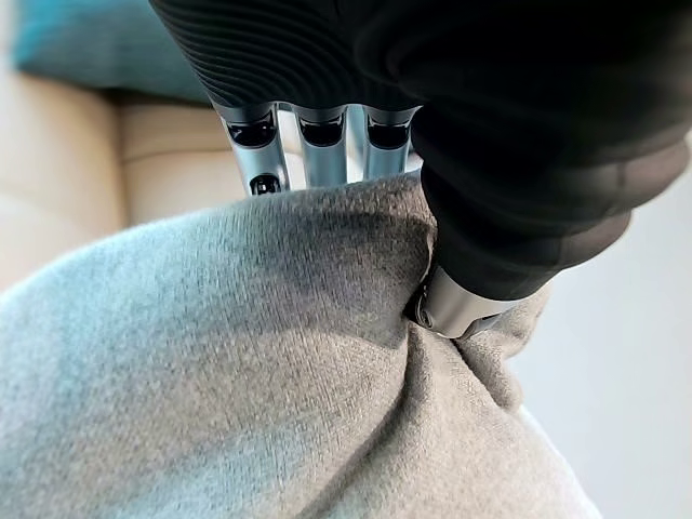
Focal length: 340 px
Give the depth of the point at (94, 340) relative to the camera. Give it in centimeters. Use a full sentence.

The point at (94, 340) has a depth from the camera of 9.0 cm.

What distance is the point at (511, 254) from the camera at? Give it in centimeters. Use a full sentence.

Measured from the camera, the point at (511, 254) is 6.4 cm away.

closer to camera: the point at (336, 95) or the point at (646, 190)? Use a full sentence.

In the comparison between the point at (336, 95) and the point at (646, 190), the closer to the camera is the point at (646, 190).

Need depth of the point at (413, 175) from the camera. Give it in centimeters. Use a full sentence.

The camera sees the point at (413, 175) at a depth of 8.7 cm.

